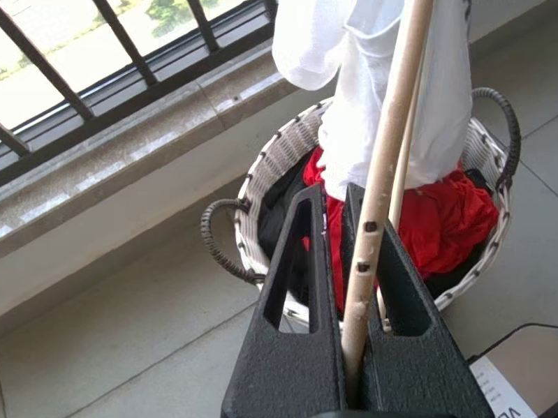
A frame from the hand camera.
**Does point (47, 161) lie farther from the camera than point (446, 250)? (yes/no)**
Yes

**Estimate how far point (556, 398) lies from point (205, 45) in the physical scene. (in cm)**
About 78.1 cm

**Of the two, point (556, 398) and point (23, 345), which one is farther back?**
Point (23, 345)

